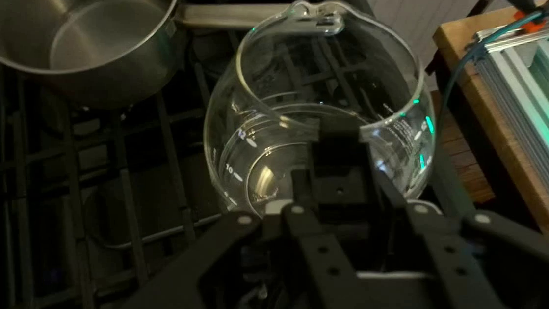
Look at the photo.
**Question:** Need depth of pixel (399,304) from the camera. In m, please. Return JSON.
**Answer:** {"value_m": 0.087}

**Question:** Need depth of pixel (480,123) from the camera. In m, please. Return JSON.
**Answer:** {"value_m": 0.540}

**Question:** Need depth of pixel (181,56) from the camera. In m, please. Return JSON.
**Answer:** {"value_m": 0.391}

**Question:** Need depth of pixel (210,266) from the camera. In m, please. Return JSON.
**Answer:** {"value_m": 0.096}

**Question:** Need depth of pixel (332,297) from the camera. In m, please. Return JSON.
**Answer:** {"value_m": 0.078}

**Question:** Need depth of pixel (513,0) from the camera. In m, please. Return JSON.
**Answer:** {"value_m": 0.515}

